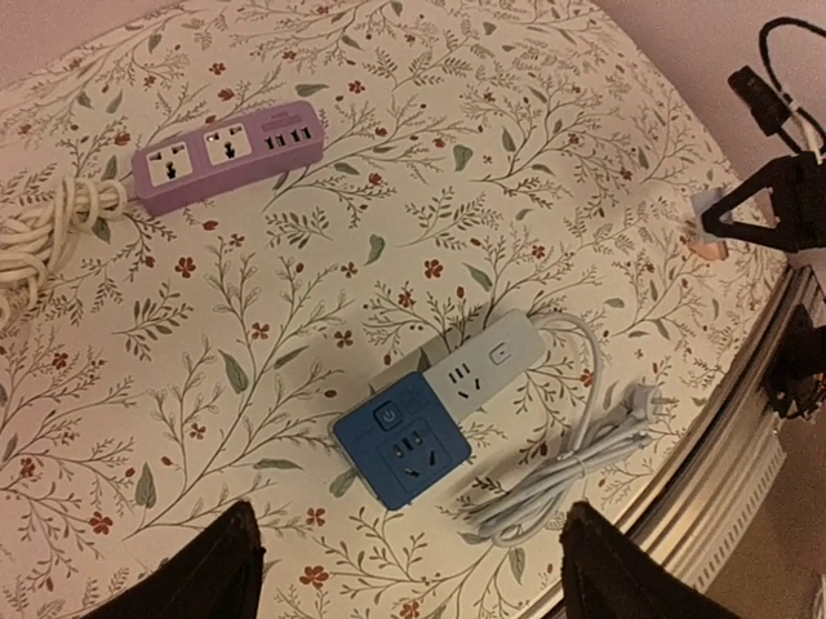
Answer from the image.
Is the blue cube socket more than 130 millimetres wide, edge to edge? no
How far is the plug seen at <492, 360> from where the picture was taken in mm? roughly 317 millimetres
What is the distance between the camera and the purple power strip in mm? roughly 298 millimetres
